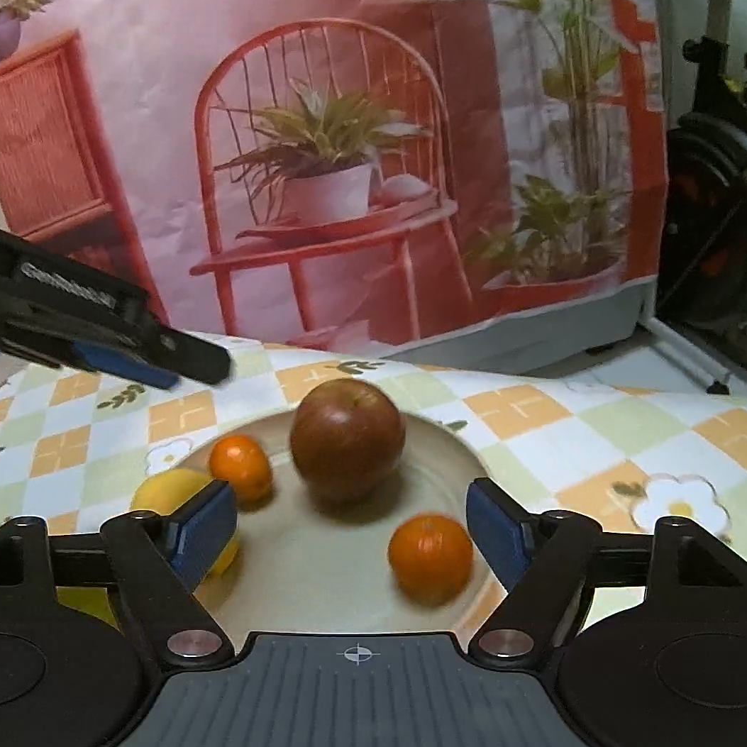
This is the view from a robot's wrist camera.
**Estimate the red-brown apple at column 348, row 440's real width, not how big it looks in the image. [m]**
0.062 metres

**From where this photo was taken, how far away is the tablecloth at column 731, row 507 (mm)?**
222 millimetres

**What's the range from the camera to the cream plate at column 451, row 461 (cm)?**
27.7 centimetres

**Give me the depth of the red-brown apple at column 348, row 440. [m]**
0.261 metres

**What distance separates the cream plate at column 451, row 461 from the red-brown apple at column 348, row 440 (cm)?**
5.9 centimetres

